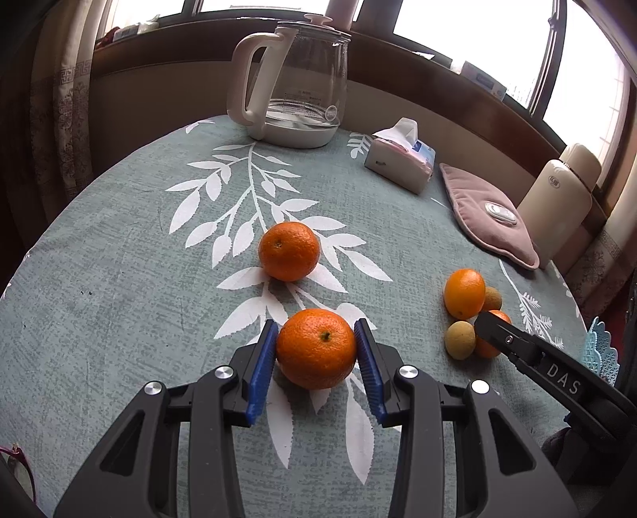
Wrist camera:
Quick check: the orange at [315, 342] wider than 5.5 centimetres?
no
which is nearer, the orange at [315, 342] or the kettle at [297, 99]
the orange
